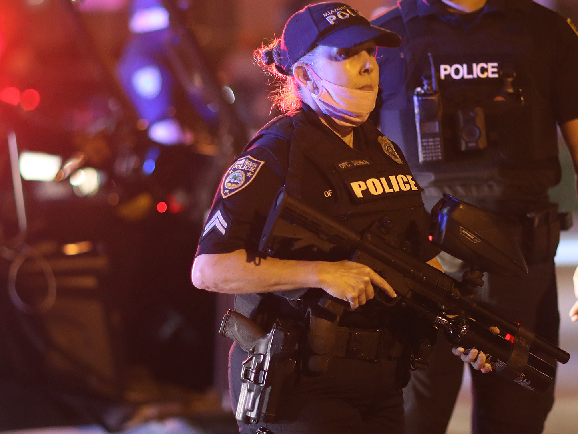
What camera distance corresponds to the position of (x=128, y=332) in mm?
11418

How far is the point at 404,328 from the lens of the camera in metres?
6.44

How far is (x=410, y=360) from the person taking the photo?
647 cm

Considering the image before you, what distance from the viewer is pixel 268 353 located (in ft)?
19.7

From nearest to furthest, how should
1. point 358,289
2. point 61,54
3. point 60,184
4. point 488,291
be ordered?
point 358,289 → point 488,291 → point 60,184 → point 61,54

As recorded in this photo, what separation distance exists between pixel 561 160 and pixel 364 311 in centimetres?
185

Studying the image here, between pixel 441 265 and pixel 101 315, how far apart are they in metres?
3.69

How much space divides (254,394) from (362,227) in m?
0.47

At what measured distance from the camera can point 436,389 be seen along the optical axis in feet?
24.9

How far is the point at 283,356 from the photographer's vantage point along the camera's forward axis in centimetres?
601

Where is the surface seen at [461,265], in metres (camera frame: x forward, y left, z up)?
(7.57, -0.47, -0.13)

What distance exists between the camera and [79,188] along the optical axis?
43.2 ft

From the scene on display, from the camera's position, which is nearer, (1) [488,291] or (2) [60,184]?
(1) [488,291]

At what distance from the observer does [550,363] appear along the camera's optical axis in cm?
660

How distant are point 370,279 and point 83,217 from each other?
6289 millimetres

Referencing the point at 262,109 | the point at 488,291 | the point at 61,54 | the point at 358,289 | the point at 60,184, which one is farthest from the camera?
the point at 61,54

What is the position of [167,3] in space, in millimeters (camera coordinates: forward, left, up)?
(10888, 475, 831)

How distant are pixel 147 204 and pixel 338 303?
5.69m

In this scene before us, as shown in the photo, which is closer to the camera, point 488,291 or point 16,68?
point 488,291

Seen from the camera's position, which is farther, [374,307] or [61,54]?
[61,54]

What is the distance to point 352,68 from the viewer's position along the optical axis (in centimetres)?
616

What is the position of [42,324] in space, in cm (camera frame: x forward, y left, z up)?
(1081, 95, -42)

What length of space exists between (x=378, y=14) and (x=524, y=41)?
646mm
